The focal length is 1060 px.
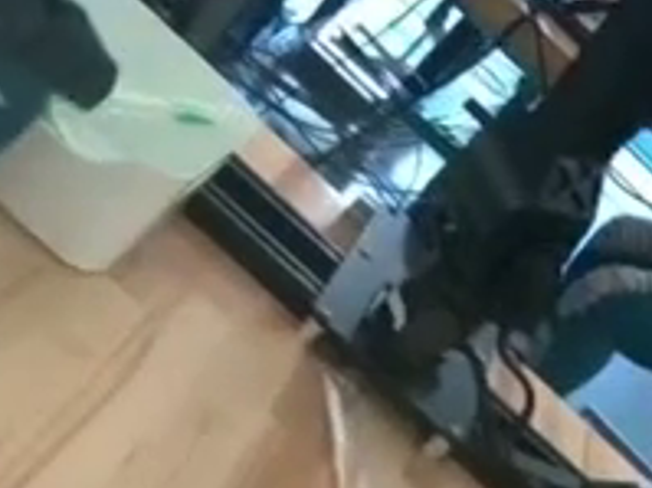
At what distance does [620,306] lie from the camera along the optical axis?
2103 millimetres

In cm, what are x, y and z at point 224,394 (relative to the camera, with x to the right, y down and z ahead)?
(-5.5, 8.1, 56.3)

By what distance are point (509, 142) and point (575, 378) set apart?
164.6cm

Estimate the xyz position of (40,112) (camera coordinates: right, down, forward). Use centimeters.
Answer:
(-13.2, -6.0, 49.0)

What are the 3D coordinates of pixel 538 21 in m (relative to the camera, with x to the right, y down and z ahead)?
(0.349, -0.364, 1.879)

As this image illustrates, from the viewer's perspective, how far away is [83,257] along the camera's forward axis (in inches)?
21.55

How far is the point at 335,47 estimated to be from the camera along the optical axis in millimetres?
3002

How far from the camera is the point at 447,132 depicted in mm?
3069

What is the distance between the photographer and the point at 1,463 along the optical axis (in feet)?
1.394

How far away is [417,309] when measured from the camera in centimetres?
65.8

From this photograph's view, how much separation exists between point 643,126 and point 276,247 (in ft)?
0.737

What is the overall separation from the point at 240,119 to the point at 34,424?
234 millimetres

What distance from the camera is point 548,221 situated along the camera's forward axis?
1.978ft

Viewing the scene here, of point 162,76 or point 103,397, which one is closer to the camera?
point 103,397

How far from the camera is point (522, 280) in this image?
2.057 ft

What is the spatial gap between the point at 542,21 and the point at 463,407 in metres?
1.324

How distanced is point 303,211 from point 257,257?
0.103m

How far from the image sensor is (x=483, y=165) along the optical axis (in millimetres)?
626

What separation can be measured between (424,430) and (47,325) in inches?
10.50
